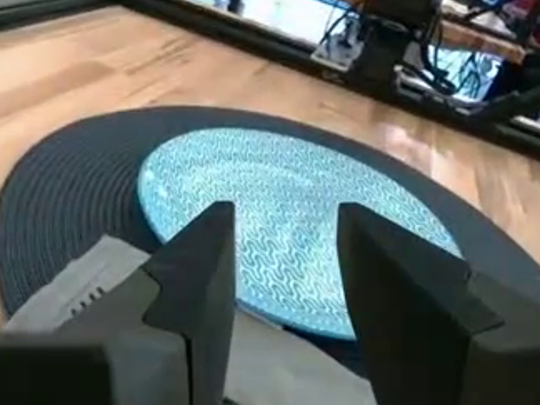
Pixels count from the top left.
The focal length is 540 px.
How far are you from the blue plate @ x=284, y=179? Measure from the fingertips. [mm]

288

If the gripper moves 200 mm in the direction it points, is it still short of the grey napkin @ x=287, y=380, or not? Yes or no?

No.

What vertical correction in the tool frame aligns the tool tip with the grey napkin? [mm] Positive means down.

128

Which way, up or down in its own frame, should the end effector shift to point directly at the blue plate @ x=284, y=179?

down

